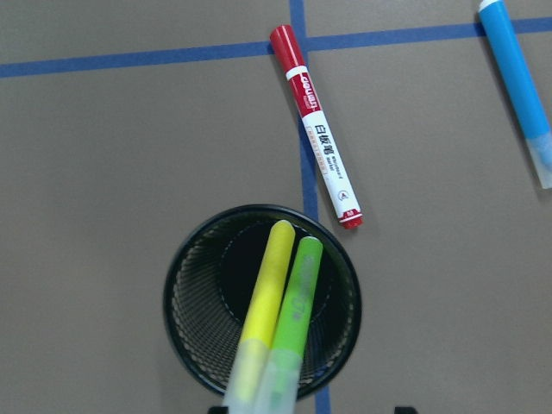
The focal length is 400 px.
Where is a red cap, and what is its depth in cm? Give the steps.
Position in the image: (282, 36)
Edges: (278, 27), (293, 67)
Size in pixels = √((293 − 278)² + (67 − 27)²) = 43 px
Real size ≈ 2.9 cm
Depth = focal length × real size ÷ size in pixels = 400 × 2.9 ÷ 43 = 27.0 cm
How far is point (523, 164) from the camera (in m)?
0.266
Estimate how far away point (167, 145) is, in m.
0.277
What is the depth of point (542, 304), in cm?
26.1
